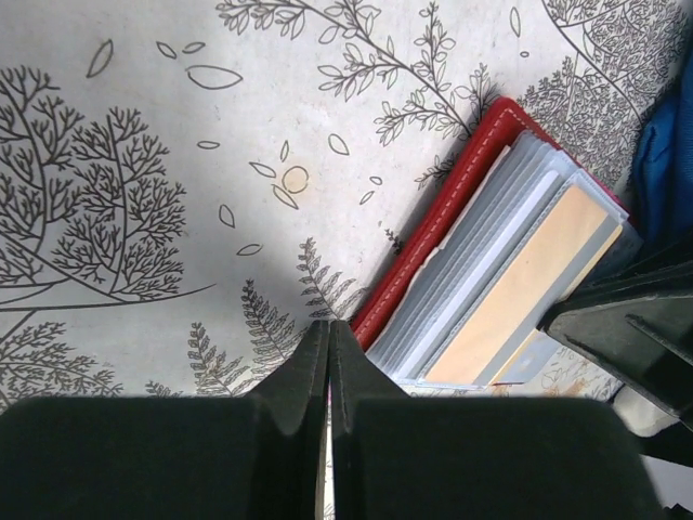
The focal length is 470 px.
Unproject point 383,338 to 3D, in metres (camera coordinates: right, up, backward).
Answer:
(0.013, -0.027, -0.163)

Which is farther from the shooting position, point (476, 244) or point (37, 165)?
point (476, 244)

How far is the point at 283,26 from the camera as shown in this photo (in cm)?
9.6

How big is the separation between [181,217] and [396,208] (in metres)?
0.065

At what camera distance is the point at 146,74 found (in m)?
0.087

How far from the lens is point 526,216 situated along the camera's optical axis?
14.9 cm

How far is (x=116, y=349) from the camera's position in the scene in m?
0.113

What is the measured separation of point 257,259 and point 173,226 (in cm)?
2.5

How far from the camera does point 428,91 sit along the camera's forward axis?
12.6 cm

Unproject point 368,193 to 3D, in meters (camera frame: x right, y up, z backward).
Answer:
(0.006, 0.019, -0.133)

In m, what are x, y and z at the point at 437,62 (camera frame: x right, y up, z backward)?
(0.024, 0.052, -0.122)

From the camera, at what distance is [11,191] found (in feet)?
0.275

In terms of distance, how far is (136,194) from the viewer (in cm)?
9.7

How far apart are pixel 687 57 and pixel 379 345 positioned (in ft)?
0.558

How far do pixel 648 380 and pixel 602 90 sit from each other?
129mm

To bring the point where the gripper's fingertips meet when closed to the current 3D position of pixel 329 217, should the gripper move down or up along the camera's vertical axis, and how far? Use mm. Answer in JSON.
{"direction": "up", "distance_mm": 32}

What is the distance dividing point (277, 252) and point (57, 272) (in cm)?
5.2

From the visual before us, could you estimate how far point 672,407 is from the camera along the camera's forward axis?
20.2cm

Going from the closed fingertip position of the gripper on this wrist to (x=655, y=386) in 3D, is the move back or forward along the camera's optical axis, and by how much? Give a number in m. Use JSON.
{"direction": "forward", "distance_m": 0.058}

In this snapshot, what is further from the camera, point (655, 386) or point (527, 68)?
point (655, 386)

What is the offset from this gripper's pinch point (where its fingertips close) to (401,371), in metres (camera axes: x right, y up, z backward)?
(0.024, -0.019, -0.014)

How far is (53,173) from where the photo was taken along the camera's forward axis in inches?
3.40

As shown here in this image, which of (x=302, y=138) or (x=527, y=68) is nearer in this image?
(x=302, y=138)

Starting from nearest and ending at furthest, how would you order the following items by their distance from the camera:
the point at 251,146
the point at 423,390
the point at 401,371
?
the point at 251,146, the point at 401,371, the point at 423,390

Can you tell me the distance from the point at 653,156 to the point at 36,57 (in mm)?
222

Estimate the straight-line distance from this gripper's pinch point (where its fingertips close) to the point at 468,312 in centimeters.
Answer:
5.0

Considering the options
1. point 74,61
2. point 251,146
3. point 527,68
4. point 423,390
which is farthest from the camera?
point 423,390
